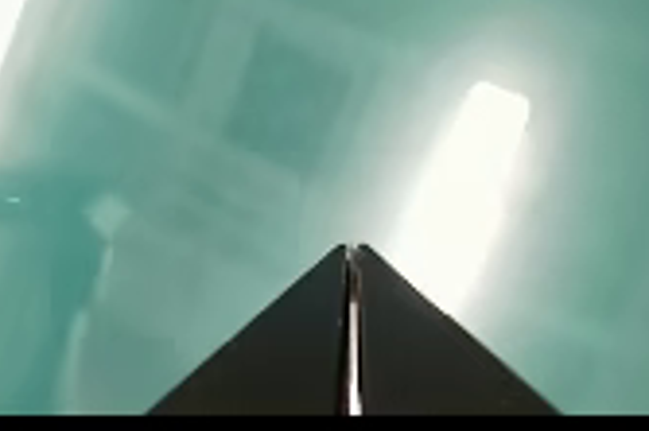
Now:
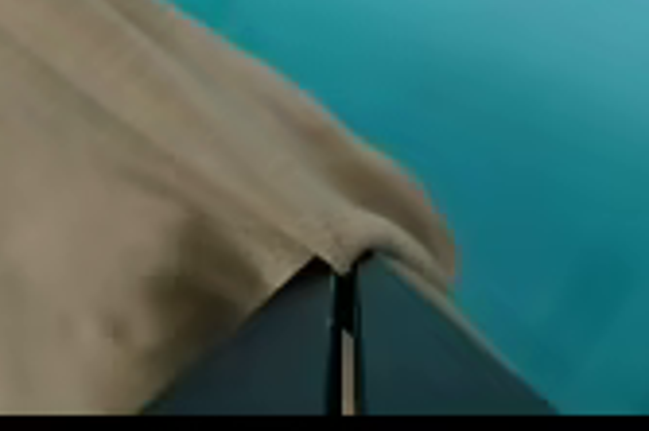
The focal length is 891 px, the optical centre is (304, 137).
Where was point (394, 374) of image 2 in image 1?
on the gripper
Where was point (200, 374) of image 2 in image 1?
on the gripper
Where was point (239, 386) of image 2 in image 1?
on the gripper
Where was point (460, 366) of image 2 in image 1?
on the gripper
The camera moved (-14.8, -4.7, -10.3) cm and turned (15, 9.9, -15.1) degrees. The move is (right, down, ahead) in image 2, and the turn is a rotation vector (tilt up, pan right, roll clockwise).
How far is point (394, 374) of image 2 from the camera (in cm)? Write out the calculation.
Same point in image 1: it moves with the camera, so can't triangulate
Depth by eye ~ 11.8 cm
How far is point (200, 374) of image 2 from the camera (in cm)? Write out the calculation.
Same point in image 1: it moves with the camera, so can't triangulate
Depth by eye ~ 11.3 cm
